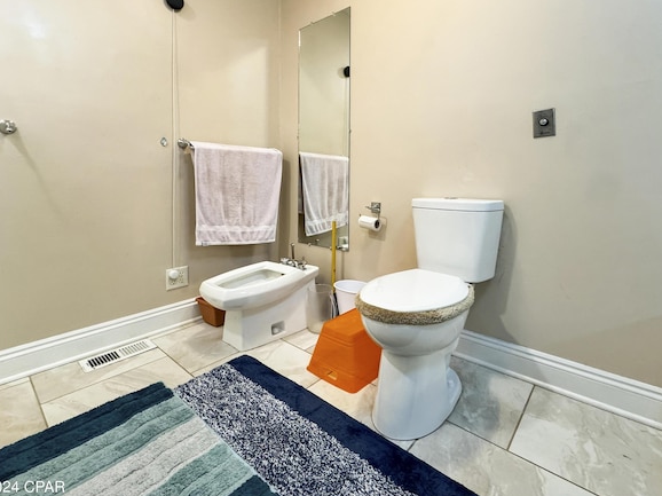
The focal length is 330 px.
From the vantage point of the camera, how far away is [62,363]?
5.15ft

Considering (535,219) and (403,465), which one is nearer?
(403,465)

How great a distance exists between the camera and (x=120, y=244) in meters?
1.71

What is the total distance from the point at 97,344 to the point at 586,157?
2.32 meters

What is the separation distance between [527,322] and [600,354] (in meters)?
0.26

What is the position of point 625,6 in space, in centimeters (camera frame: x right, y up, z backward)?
(103, 84, -108)

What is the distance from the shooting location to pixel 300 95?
84.4 inches

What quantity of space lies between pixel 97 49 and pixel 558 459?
2449 millimetres

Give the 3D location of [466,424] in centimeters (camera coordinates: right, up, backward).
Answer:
(49, -63, -118)

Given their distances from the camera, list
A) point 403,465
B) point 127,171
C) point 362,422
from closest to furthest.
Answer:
1. point 403,465
2. point 362,422
3. point 127,171

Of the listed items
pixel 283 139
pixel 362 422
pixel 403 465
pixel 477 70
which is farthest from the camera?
pixel 283 139

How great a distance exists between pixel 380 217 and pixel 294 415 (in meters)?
1.06

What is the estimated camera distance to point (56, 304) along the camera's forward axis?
155 centimetres

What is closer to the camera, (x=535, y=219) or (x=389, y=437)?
(x=389, y=437)

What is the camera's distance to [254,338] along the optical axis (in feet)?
5.67

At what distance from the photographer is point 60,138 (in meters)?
1.47

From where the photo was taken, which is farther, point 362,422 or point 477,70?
point 477,70

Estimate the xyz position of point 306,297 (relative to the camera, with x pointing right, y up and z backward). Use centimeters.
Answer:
(-14, -29, -196)

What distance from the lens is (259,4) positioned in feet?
6.81

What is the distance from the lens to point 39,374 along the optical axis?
4.93 feet

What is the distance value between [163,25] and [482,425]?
7.71ft

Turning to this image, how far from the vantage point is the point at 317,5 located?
197 cm

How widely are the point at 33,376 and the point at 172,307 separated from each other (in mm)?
624
